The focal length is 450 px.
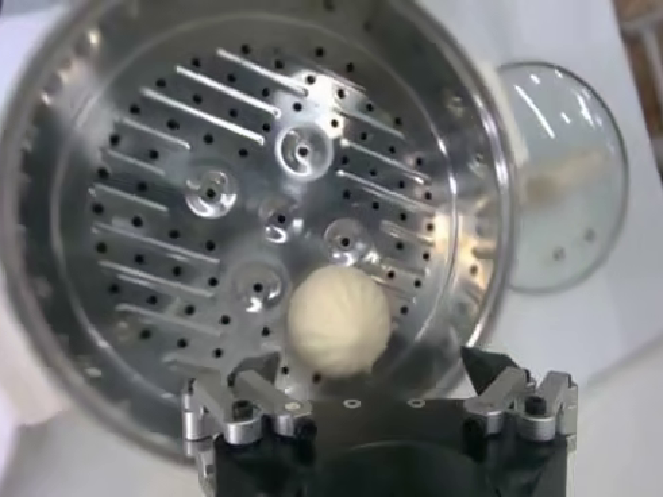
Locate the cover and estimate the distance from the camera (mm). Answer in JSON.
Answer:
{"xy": [566, 176], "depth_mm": 484}

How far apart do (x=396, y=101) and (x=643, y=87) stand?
154.9 centimetres

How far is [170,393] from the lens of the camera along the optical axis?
0.304m

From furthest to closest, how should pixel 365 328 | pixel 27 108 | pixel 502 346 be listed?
pixel 502 346 → pixel 365 328 → pixel 27 108

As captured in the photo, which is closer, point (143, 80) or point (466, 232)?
point (143, 80)

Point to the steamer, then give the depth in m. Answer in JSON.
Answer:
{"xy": [54, 204], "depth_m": 0.280}

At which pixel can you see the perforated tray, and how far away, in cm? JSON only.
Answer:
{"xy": [189, 204], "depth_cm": 30.8}

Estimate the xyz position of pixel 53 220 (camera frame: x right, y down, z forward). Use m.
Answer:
(-0.170, -0.017, 0.279)

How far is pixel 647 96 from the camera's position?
1.432 meters

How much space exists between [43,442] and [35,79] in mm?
341

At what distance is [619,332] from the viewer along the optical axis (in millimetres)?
579

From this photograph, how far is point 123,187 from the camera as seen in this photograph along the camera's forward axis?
29.8 cm

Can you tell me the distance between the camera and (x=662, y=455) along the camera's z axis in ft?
1.371

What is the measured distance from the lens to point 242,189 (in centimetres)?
31.7

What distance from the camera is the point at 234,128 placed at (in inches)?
12.38

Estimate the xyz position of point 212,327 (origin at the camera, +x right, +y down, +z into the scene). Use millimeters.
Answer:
(-82, 55, 314)

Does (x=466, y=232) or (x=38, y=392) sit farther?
(x=466, y=232)

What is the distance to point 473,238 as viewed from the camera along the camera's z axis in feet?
1.077

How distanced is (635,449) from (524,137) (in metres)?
0.370

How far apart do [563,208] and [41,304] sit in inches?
21.81
